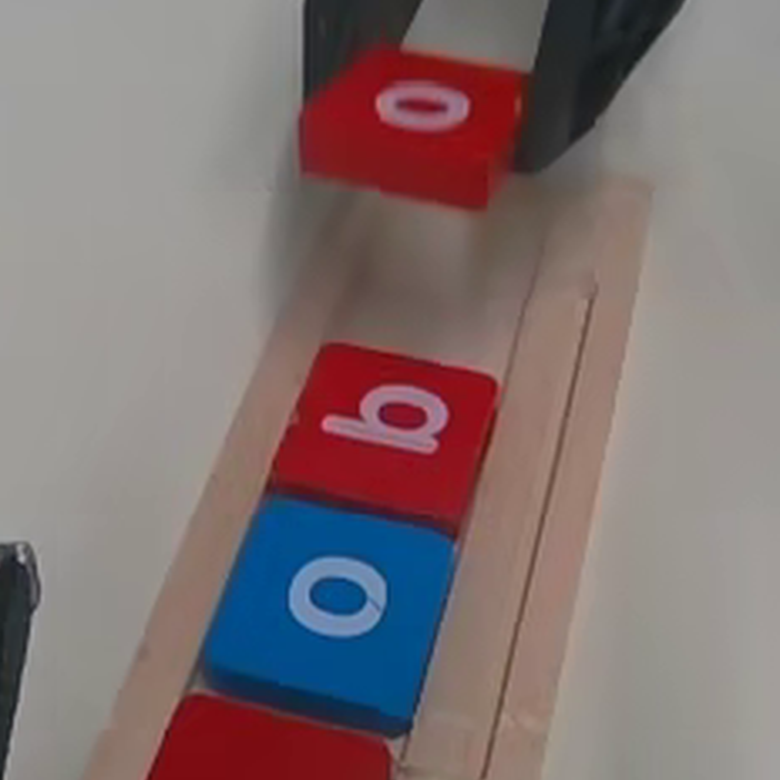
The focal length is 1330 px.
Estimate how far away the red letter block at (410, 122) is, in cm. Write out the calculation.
Real size ≈ 3.1 cm
Edge pixels: (311, 101), (512, 144)
Size in the image = √((512 − 311)² + (144 − 101)²) = 206 px
Distance = focal length × real size / size in the image = 1330 × 3.1 / 206 = 20.0 cm
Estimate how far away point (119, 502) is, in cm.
21.4
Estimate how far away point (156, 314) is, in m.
0.24
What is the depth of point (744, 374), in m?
0.23
